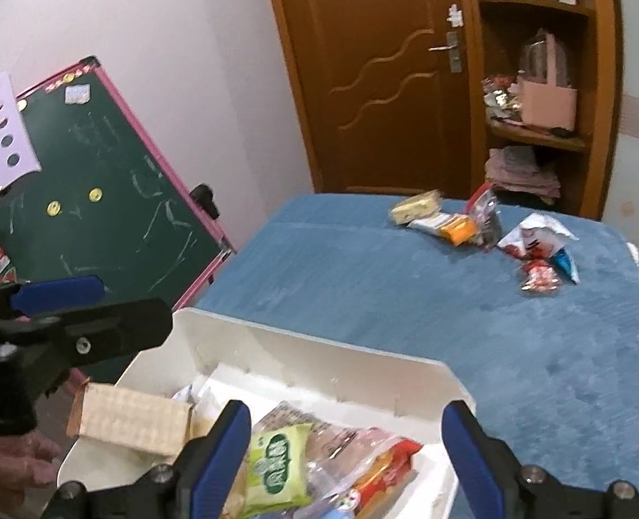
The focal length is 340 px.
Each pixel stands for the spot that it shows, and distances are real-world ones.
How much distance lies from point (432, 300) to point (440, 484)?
0.227 metres

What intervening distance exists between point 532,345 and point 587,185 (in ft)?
2.304

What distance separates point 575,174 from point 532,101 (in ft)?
0.831

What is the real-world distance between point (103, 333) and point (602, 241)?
62.8cm

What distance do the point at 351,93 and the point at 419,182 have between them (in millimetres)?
557

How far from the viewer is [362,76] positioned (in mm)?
1429

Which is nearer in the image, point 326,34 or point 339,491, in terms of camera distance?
point 339,491

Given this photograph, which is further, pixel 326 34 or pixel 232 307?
pixel 326 34

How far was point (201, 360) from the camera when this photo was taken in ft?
1.251

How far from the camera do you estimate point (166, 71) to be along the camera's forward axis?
939mm

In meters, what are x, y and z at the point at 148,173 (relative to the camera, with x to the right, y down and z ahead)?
(-0.415, -0.222, 0.744)

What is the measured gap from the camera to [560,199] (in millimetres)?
980

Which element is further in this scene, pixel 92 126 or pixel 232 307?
pixel 92 126

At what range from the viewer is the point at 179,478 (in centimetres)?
6.7

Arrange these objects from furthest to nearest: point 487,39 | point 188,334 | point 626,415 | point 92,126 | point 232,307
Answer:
point 487,39, point 92,126, point 232,307, point 188,334, point 626,415

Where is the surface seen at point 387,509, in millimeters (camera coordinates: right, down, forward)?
(53, 200, 217)

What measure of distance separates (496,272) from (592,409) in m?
0.228

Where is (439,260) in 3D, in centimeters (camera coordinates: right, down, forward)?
(16.8, -0.1, 46.2)

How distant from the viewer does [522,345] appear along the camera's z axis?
0.316 meters

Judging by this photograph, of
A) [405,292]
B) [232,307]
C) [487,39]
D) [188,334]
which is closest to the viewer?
[188,334]

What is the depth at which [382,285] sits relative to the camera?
1.451 feet

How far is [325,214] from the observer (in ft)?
2.073

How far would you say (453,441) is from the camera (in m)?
0.091
